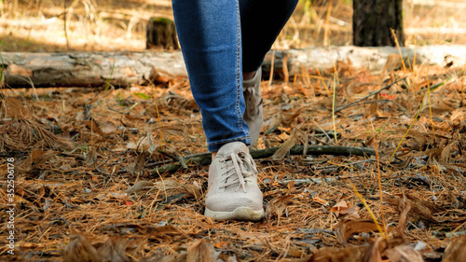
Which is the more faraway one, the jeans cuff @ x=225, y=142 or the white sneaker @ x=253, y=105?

white sneaker

